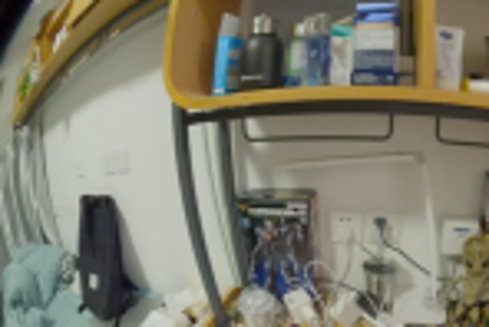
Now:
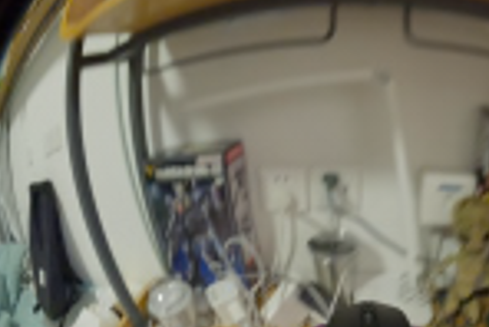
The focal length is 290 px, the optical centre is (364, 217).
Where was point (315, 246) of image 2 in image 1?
[367, 267]
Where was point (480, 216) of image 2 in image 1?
[480, 250]
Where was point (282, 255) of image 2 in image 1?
[340, 273]
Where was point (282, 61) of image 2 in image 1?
[348, 137]
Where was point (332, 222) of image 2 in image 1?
[379, 251]
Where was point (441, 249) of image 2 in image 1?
[454, 272]
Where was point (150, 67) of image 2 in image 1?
[238, 127]
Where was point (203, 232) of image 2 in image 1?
[284, 255]
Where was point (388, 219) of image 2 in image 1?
[418, 250]
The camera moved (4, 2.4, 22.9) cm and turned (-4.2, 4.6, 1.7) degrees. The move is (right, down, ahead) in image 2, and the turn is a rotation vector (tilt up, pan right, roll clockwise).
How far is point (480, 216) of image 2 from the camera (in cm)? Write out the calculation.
Match in image 1: (480, 250)
Lens distortion: too large to triangulate
Depth ≈ 40.5 cm
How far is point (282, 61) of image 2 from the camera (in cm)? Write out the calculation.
Match in image 1: (348, 137)
Lens distortion: too large to triangulate
Depth ≈ 41.4 cm
